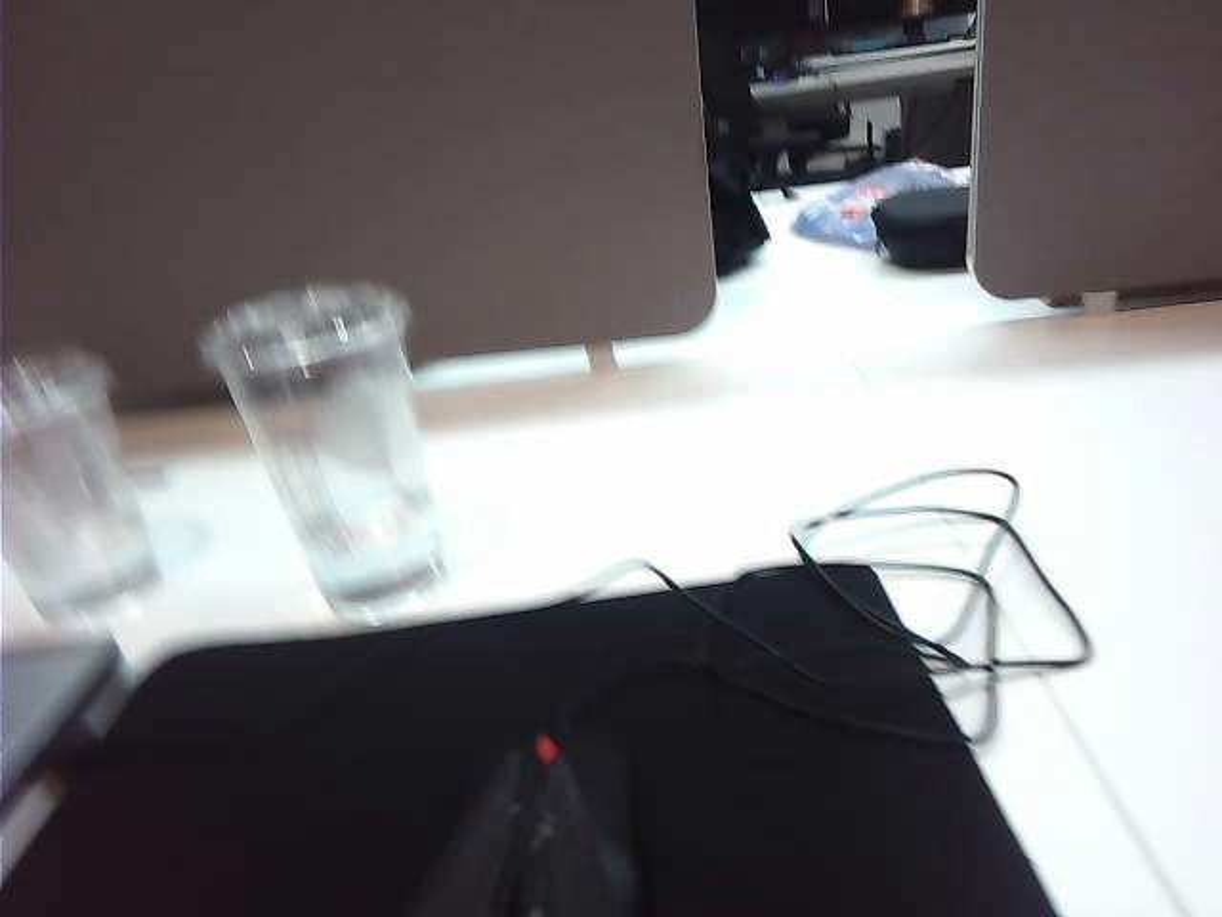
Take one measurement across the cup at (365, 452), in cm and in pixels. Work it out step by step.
Real size ≈ 16.2 cm
Opposite edges: (286, 293), (430, 581)
Apparent size = sqrt((430 - 286)^2 + (581 - 293)^2) = 322 px
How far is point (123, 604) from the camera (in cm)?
48.5
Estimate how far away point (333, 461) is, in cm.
39.9
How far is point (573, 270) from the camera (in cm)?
67.4
